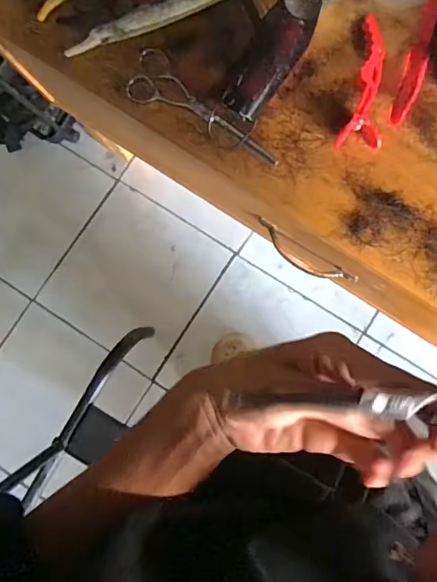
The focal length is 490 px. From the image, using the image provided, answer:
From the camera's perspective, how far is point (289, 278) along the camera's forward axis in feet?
4.166

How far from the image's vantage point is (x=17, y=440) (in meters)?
1.292

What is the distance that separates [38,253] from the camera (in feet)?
4.764

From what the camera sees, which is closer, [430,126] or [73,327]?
[430,126]

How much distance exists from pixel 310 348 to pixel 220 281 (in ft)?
3.370

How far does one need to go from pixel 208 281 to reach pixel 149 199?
0.887 ft

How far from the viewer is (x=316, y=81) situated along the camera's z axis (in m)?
0.386

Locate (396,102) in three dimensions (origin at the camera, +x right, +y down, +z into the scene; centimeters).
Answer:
(13.8, -14.7, 36.2)

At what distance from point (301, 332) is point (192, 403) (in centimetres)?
99.6

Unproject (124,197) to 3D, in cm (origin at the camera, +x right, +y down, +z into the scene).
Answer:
(-24.8, -25.1, 132.9)

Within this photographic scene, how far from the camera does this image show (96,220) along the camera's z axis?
53.53 inches

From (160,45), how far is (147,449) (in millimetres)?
315

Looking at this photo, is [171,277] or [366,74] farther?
[171,277]

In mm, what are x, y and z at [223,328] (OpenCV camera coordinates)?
(17, 98, 1299)

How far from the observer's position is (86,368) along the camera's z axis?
131.7 cm

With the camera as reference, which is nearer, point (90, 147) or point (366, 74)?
point (366, 74)

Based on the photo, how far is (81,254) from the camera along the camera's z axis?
1.354 metres

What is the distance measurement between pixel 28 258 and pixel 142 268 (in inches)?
14.15

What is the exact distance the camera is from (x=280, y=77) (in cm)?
36.4

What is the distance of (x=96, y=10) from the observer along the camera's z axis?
415mm

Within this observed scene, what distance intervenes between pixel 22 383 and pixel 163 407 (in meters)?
1.127
